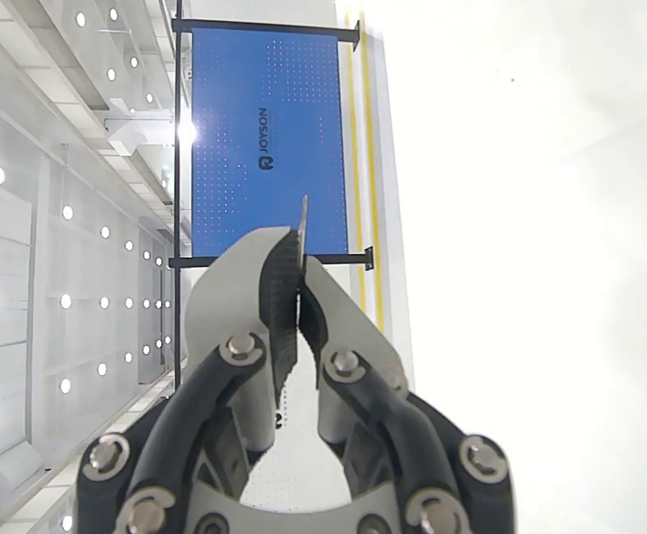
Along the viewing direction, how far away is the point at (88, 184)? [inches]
I'd say 224.2 inches.
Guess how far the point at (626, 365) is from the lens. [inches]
Looks like 7.6 inches.
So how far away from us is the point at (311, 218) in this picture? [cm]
Its depth is about 227.5 centimetres.
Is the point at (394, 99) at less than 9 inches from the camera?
no
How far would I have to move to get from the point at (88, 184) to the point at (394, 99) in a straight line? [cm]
Roughly 650.2 centimetres in a straight line.
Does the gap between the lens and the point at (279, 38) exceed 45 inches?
yes
